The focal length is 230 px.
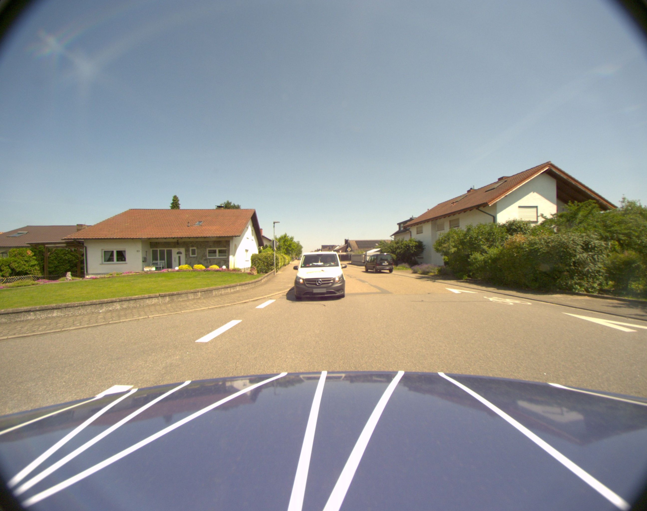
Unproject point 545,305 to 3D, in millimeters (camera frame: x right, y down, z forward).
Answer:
(7389, 1572, 7625)

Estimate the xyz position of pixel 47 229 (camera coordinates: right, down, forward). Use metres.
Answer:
(-39.95, -4.08, 32.78)

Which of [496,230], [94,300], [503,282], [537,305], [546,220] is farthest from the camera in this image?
[546,220]

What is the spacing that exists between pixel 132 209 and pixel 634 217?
44.3 meters

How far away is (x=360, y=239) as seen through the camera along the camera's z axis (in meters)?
76.3

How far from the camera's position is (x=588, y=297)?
27.1ft

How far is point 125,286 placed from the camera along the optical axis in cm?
1377

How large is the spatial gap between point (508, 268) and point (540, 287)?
59.4 inches

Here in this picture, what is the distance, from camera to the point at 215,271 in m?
19.7

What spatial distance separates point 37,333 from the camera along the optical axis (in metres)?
5.41

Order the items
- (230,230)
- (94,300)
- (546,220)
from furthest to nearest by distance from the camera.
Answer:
(230,230) → (546,220) → (94,300)

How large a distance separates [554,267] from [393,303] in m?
6.54

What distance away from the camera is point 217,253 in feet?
75.3

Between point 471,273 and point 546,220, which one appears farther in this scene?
point 546,220

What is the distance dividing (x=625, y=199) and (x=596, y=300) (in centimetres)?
1619

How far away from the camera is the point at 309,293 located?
25.8ft

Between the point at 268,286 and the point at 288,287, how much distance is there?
1166mm

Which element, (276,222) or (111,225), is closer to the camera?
(276,222)

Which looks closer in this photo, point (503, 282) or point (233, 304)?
point (233, 304)

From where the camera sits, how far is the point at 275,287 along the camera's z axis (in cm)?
1296

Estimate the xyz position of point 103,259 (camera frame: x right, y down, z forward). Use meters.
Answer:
(-20.08, 0.11, 20.59)

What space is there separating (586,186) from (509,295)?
676 inches

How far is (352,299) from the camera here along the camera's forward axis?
29.6 feet
